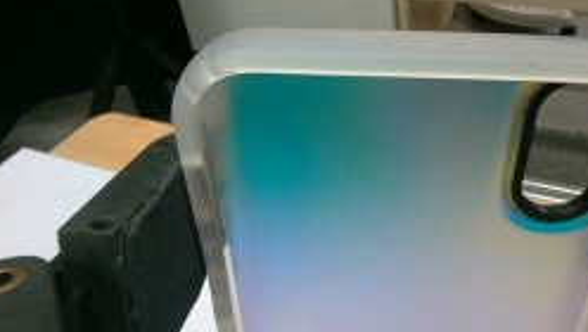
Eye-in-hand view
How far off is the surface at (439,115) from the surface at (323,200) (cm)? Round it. 2 centimeters
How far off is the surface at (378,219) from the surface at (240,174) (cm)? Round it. 2 centimeters
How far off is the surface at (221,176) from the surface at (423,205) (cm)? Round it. 3 centimeters
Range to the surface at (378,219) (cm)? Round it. 8 centimeters
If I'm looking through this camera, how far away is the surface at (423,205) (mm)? 77 millimeters
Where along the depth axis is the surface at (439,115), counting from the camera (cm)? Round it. 7 centimeters
